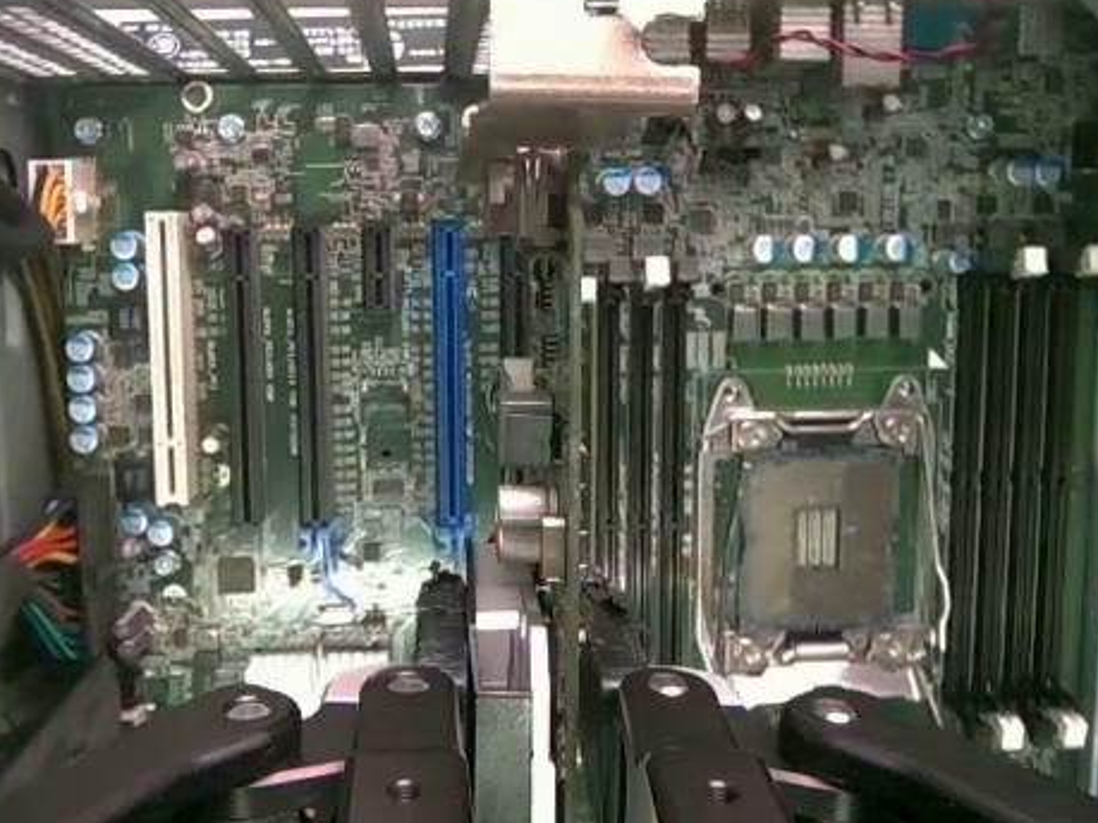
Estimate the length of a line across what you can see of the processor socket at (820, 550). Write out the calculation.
Real size ~ 8.3 cm
Edges: (820, 410), (820, 671)
Size in the image = 671 - 410 = 261 px
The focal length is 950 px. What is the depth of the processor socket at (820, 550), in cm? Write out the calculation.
Depth = focal length * real size / size in the image = 950 * 8.3 / 261 = 30.2 cm
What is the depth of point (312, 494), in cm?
28.5
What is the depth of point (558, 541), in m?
0.140
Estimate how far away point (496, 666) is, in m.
0.123
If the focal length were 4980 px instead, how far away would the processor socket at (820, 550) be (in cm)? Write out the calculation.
Depth = focal length * real size / size in the image = 4980 * 8.3 / 261 = 158.4 cm
